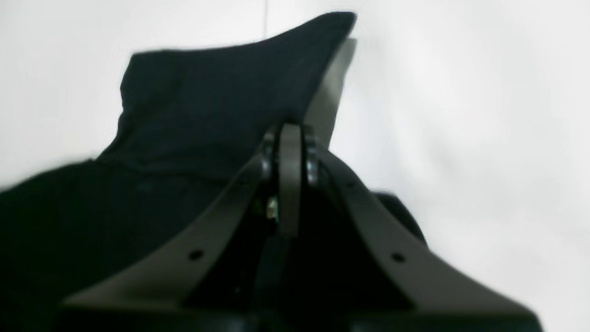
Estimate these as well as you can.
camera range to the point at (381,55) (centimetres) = 20.1
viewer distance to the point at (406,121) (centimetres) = 19.5
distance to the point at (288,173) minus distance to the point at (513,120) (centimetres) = -8.9
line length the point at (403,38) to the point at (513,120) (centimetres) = 10.2
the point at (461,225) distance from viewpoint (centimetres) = 18.7
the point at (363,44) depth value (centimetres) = 20.4
